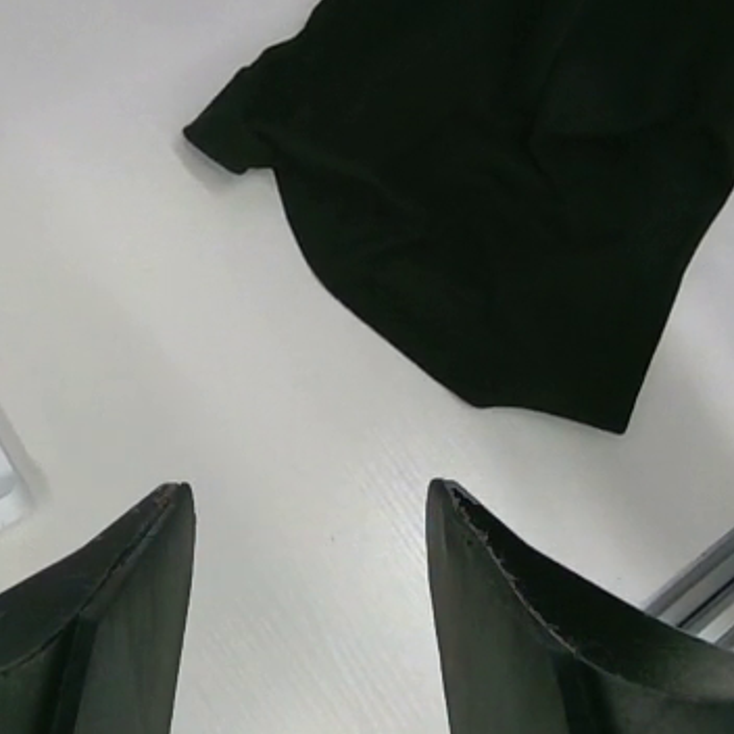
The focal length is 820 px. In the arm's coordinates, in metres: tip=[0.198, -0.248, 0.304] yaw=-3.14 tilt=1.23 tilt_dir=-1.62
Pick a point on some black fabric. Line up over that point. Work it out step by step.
Black fabric: at (507, 126)
Where the gripper would land: (234, 627)
Error right in the picture ≈ 0.157 m
Error up in the picture ≈ 0.299 m
Picture right, in the arm's axes = (cos(yaw), sin(yaw)) = (cos(-3.14), sin(-3.14)) = (-1.000, -0.002)
Picture up, in the arm's axes = (-sin(yaw), cos(yaw)) = (0.002, -1.000)
Move = error right × picture right + error up × picture up = 0.157 × (-1.000, -0.002) + 0.299 × (0.002, -1.000) = (-0.156, -0.299) m
Target = tip + move = (0.198, -0.248) + (-0.156, -0.299) = (0.042, -0.547) m
Length of the move = √((-0.156)² + (-0.299)²) = 0.337 m
Lined up to begin with (within 0.02 m)? 0.337 ≥ 0.02, so no
